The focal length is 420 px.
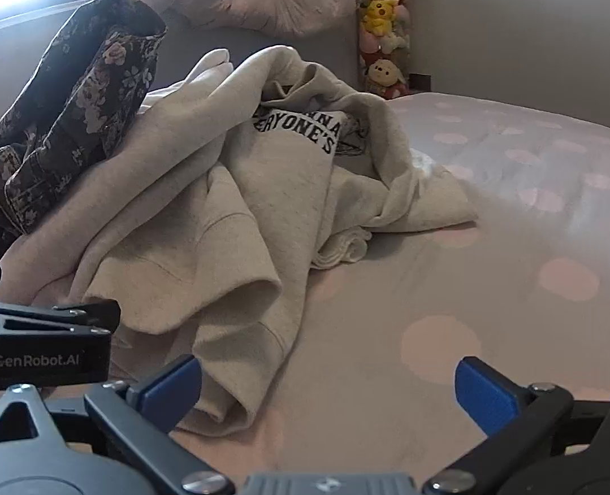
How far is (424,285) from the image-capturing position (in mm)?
375

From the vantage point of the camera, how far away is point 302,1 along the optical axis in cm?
156.1

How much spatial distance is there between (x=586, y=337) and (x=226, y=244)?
300 mm

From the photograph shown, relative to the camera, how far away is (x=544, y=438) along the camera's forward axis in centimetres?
6.7

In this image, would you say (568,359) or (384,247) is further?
(384,247)

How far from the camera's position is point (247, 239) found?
12.21 inches

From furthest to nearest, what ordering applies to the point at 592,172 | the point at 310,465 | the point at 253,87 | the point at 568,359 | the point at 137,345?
the point at 592,172 → the point at 253,87 → the point at 137,345 → the point at 568,359 → the point at 310,465

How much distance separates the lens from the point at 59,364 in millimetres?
156

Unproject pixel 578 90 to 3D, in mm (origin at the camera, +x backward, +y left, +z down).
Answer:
(-1477, -1180, -700)

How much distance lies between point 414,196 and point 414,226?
0.143 ft

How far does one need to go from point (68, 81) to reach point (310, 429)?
1.219 ft

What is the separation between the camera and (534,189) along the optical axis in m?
0.54

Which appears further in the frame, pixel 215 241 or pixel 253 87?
pixel 253 87

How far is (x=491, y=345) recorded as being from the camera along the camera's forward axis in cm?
30.0

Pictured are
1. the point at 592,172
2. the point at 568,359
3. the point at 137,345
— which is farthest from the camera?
the point at 592,172

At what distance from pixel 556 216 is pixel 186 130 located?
1.433 feet

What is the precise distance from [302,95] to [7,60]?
1173 mm

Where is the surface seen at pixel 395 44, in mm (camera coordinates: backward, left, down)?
(-1920, -439, -1023)

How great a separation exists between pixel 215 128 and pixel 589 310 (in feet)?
1.23

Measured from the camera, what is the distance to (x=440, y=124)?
0.84m

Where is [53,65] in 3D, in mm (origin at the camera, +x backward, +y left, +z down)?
(-331, 246, -177)

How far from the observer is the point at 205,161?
1.214ft

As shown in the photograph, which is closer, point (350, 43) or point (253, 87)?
point (253, 87)
